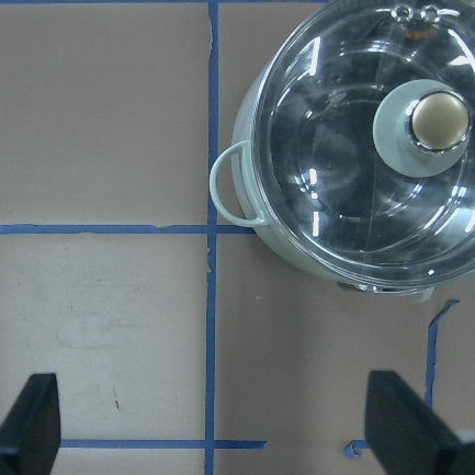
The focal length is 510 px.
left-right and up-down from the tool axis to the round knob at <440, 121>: Right 16 cm, up 9 cm.
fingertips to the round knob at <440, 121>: 28 cm.
